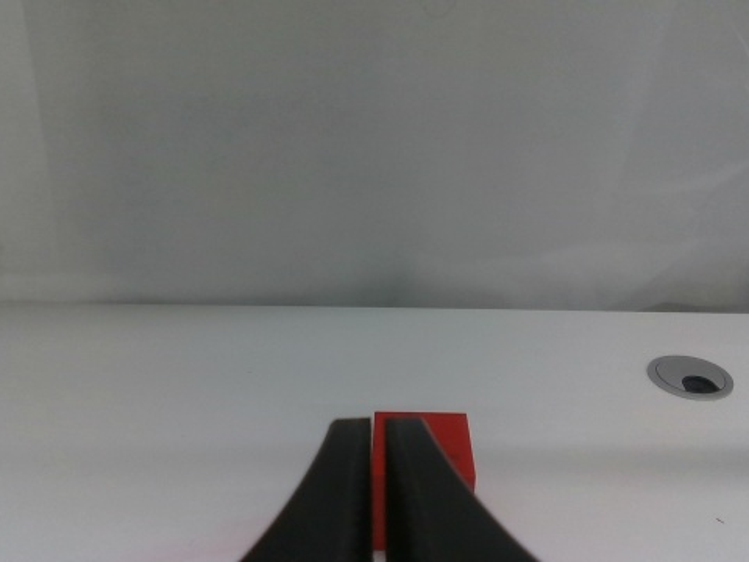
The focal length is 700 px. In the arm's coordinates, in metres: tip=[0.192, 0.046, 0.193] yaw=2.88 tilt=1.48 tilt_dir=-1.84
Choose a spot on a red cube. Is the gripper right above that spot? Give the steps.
Red cube: at (453, 437)
Going straight down, the gripper lands: below the image
Offset right in the image: about 0.048 m
Offset up in the image: about 0.194 m
Image right, in the arm's axes = (cos(yaw), sin(yaw)) = (cos(2.88), sin(2.88)) = (-0.966, 0.259)
Image up, in the arm's axes = (-sin(yaw), cos(yaw)) = (-0.259, -0.966)
Move = offset right * image right + offset up * image up = 0.048 * (-0.966, 0.259) + 0.194 * (-0.259, -0.966) = (-0.097, -0.175) m
Goal = tip + move = (0.192, 0.046) + (-0.097, -0.175) = (0.095, -0.129) m
Distance to move = sqrt((-0.097)^2 + (-0.175)^2) = 0.200 m
Lined up (within 0.02 m)? 0.200 >= 0.02, so no
